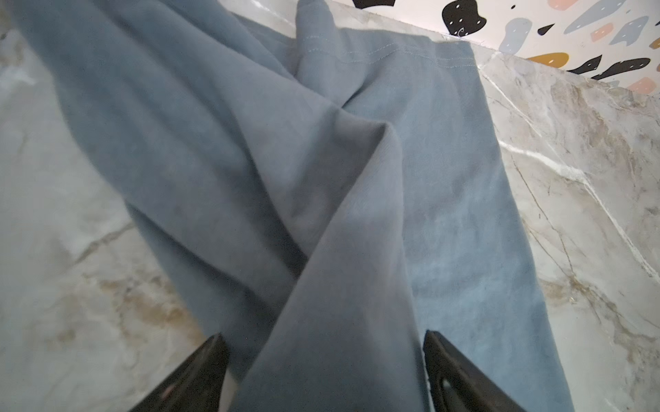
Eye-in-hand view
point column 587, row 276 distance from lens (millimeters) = 190
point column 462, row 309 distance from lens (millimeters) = 143
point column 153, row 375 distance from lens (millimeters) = 96
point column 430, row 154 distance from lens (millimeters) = 161
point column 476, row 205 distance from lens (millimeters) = 165
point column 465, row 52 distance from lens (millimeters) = 198
